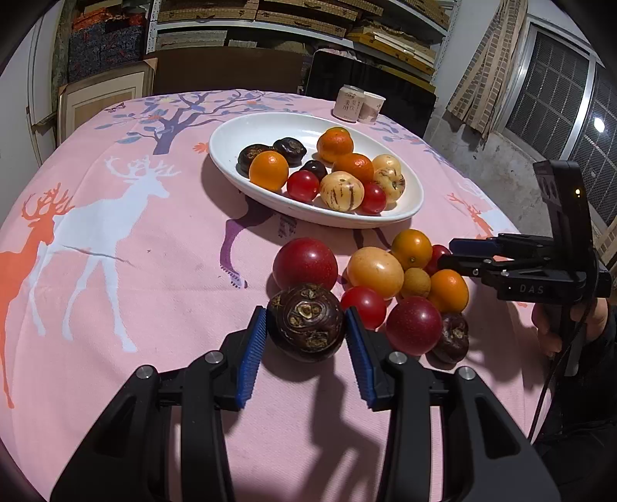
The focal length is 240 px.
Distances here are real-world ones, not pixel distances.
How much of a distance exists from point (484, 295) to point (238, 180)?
0.884ft

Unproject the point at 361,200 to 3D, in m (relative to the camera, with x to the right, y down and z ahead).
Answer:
(0.051, -0.049, 0.208)

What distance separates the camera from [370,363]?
0.08 metres

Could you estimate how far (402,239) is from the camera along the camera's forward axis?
0.18m

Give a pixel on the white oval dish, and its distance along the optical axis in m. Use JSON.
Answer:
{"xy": [239, 135], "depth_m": 0.268}

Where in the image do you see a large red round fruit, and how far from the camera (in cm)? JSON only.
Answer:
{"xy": [305, 265], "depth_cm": 13.7}

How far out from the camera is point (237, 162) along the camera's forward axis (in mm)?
242

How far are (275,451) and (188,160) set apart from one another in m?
0.29

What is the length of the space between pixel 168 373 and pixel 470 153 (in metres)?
1.83

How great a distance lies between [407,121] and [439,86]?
46.9cm

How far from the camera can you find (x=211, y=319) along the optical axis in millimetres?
132

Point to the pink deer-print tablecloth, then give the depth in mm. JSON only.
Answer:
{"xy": [135, 270], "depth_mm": 135}

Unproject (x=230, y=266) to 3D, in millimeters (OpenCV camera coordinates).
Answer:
(-53, 8, 162)

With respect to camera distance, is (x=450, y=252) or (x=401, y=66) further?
(x=401, y=66)

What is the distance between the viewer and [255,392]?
0.11 metres

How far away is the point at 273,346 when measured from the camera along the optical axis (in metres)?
0.13

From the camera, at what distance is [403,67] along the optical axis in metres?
1.15

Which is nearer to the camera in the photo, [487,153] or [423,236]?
[423,236]

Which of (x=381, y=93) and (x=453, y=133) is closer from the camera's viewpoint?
(x=381, y=93)

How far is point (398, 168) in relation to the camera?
0.911 ft
